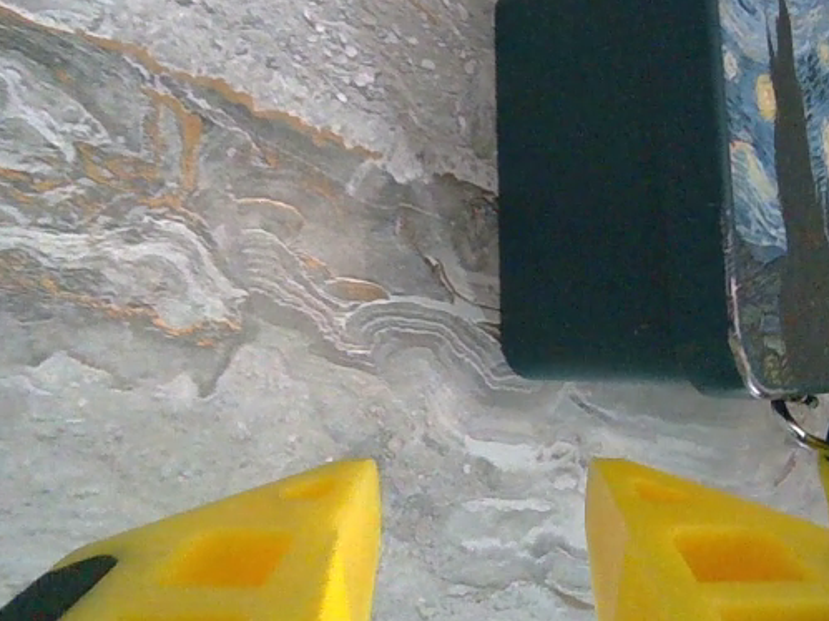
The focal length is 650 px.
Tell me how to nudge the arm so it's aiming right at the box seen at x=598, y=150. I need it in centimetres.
2.9 centimetres right, 2.4 centimetres up
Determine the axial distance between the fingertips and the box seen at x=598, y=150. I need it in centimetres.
9.0 centimetres
